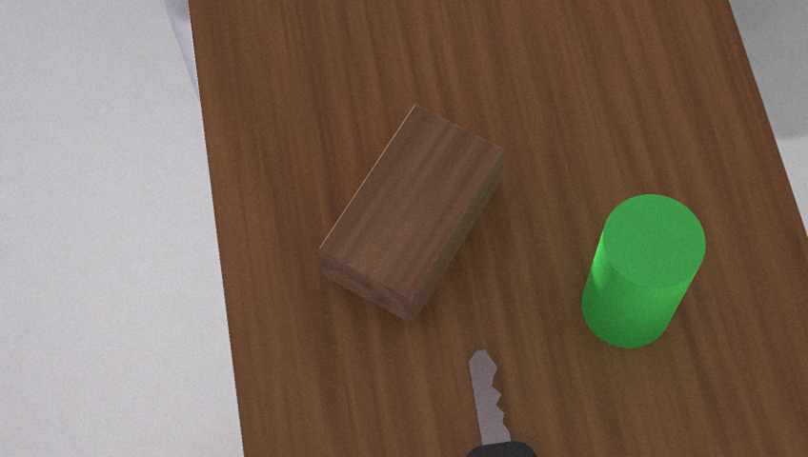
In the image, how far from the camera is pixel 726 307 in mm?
369

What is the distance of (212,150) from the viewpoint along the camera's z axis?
1.292 feet

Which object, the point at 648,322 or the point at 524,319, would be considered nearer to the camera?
the point at 648,322

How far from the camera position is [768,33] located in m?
1.107

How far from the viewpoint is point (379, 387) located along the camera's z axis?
0.361m

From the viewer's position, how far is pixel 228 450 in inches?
37.98

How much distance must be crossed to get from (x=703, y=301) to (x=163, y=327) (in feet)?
2.304

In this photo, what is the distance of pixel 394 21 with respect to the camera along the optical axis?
412 millimetres

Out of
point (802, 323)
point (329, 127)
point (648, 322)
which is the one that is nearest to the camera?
point (648, 322)

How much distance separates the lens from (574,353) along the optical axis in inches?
14.33

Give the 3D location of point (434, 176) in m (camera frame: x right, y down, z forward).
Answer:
(0.009, -0.015, 0.364)

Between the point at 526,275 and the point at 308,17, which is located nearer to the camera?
the point at 526,275

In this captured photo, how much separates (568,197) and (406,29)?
0.081m

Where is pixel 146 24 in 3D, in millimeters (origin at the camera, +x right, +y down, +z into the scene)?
(-237, -188, 1125)

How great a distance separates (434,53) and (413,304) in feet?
0.315

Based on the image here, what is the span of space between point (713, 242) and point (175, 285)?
706 mm

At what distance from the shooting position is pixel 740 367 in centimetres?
36.1

